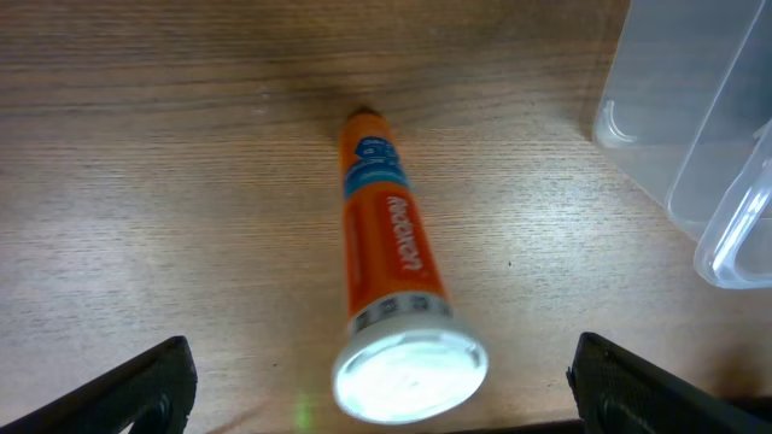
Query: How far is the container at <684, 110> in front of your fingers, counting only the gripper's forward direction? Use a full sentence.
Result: Projected onto the approach axis, the distance from the fingertips to the container at <684, 110> comes to 14.4 centimeters.
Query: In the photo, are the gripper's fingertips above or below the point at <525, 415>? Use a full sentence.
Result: In the photo, the gripper's fingertips are above the point at <525, 415>.
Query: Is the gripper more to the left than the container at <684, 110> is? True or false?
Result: true
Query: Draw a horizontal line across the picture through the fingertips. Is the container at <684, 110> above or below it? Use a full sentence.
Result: In the picture, the container at <684, 110> is above the fingertips.
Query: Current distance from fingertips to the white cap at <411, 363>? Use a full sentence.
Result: The white cap at <411, 363> lies roughly 1.6 centimeters from the fingertips.
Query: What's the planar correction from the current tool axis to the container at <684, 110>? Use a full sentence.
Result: Aligning the claw with the container at <684, 110> in gripper coordinates takes 16.1 centimeters right and 3.2 centimeters up.
